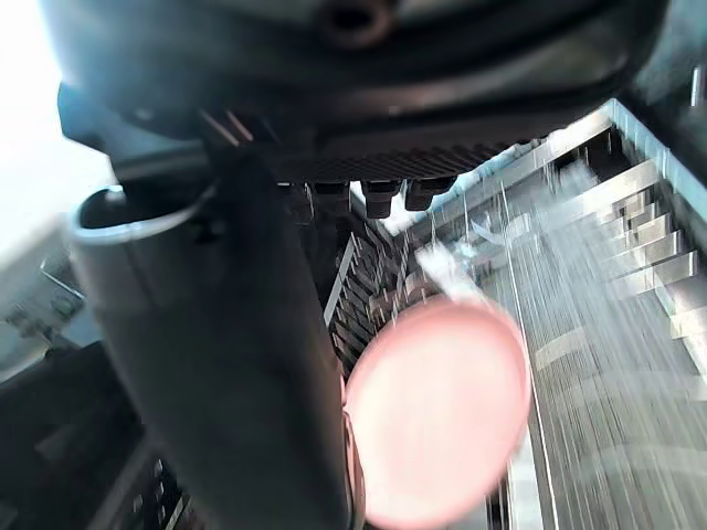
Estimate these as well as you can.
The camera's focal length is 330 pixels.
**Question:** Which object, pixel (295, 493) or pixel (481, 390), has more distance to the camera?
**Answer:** Pixel (481, 390).

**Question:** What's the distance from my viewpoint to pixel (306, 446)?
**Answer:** Roughly 0.067 m.

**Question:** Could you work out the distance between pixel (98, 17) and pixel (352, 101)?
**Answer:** Roughly 0.032 m.

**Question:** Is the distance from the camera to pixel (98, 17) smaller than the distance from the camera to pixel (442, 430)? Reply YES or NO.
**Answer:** YES.

